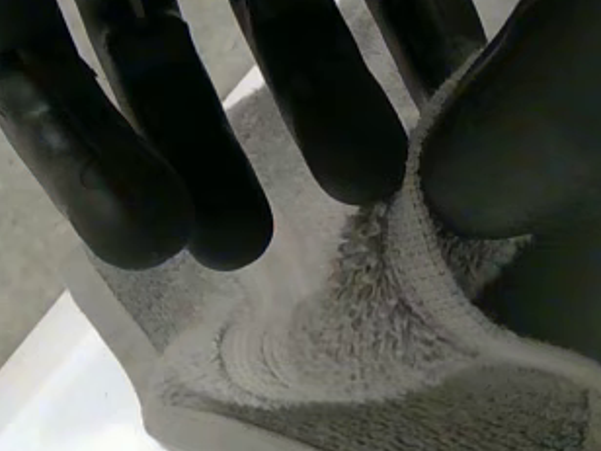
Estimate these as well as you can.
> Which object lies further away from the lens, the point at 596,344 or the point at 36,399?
the point at 36,399
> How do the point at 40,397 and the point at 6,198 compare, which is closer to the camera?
the point at 40,397
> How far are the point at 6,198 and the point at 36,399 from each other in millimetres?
approximately 196 millimeters
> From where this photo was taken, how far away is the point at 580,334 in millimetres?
approximately 173 millimeters
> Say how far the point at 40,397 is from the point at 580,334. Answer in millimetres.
approximately 421 millimeters
